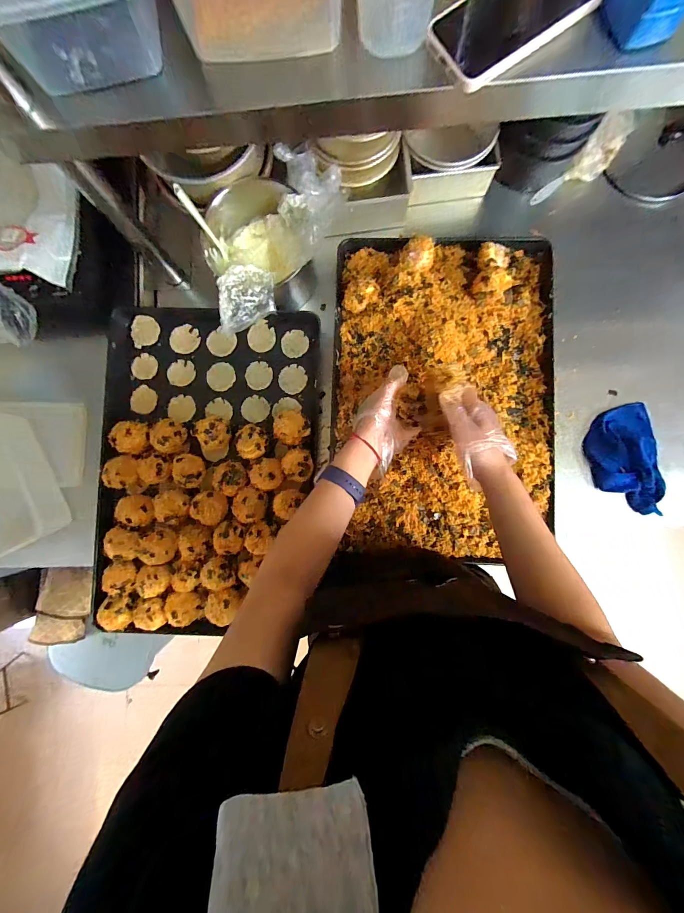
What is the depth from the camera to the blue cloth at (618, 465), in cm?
60.2
